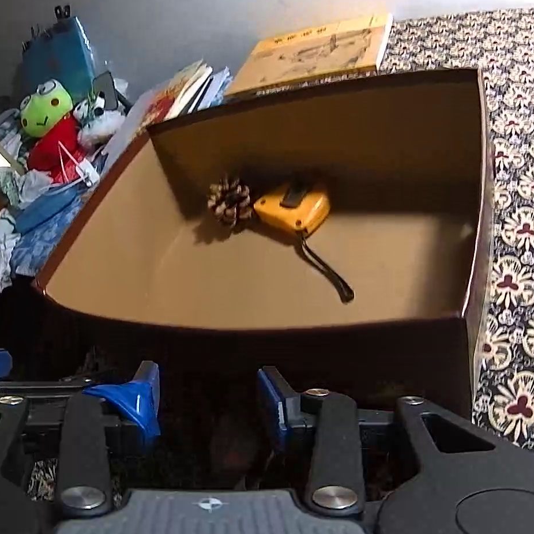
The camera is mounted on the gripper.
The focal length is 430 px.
**How wide is the pine cone from the gripper's point of view? [mm]**
Looks like 44 millimeters.

**How do the pine cone and the green frog plush compare, which is closer to the camera?**
Should be the pine cone.

**In terms of depth, which comes first from the camera: the yellow booklet or the yellow tape measure?**
Going with the yellow tape measure.

**Distance of the dark-walled cardboard box from the lens? [mm]**
About 355 millimeters from the camera.

